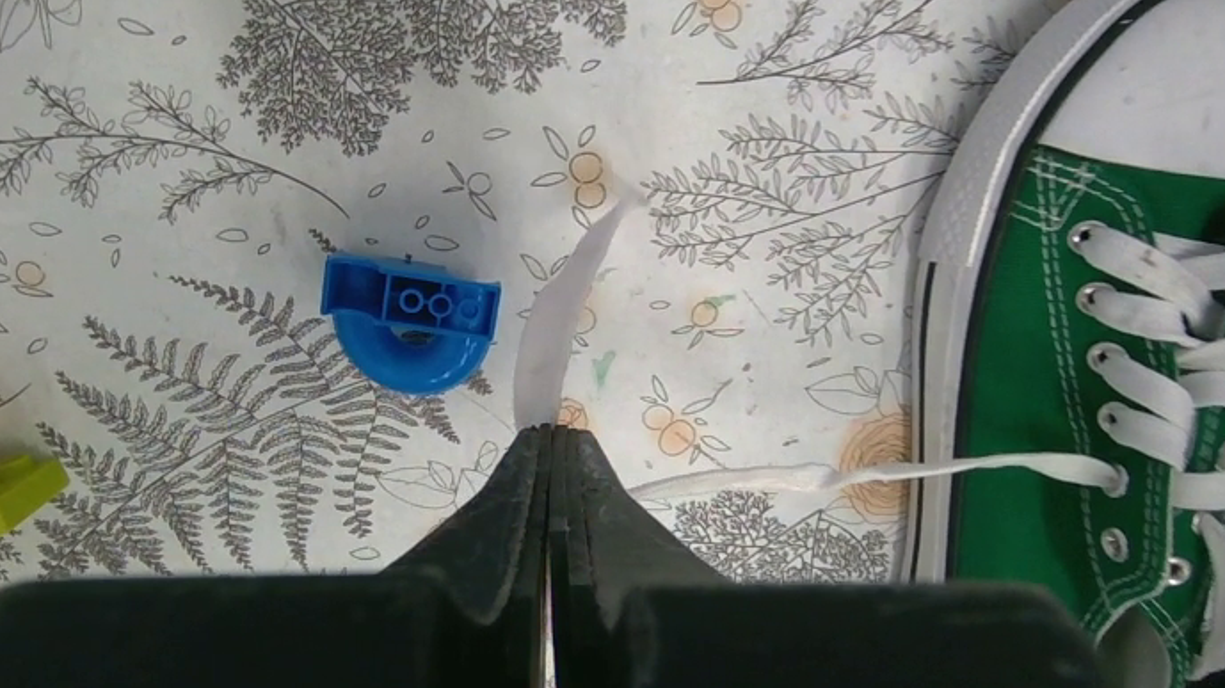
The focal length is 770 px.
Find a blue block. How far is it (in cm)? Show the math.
Position in the image: (415, 315)
Edges: (395, 389), (416, 263)
Span in pixels = sqrt((416 - 395)^2 + (389 - 263)^2) = 128 px
Real span ≈ 3.8 cm
Distance = focal length * real span / span in pixels = 770 * 3.8 / 128 = 22.9 cm
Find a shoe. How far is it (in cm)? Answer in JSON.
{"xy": [1099, 262], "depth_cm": 20.4}
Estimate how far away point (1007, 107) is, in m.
0.21
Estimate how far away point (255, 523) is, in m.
0.24
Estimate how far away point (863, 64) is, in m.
0.23
